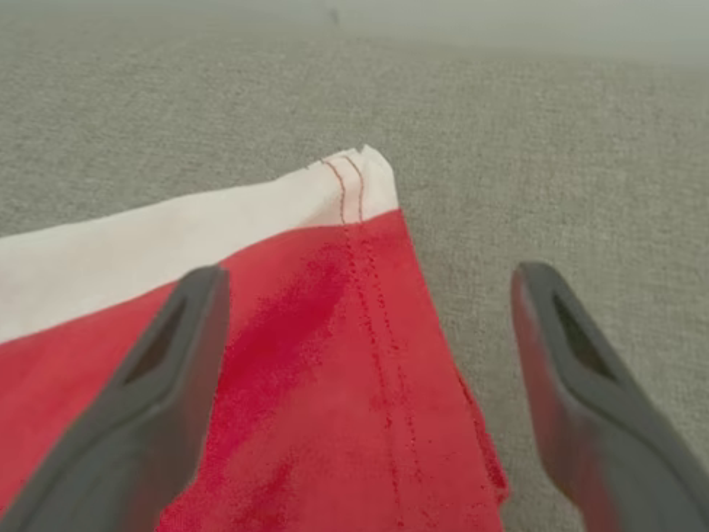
the spot at pixel (679,353) compared to the spot at pixel (400,166), nearer: the spot at pixel (679,353)
the spot at pixel (462,308) camera distance: 19.2cm
3D distance between the spot at pixel (196,87) and the spot at pixel (462,308): 14.0cm
front-most of the spot at pixel (497,13), the spot at pixel (196,87): the spot at pixel (196,87)
the spot at pixel (419,240) depth value: 20.7cm
Distance (the spot at pixel (497,13), the spot at pixel (400,166)): 22.5cm
the spot at pixel (654,122) camera range: 23.3cm
true distance the spot at pixel (654,122) to the spot at pixel (679,353): 9.1cm
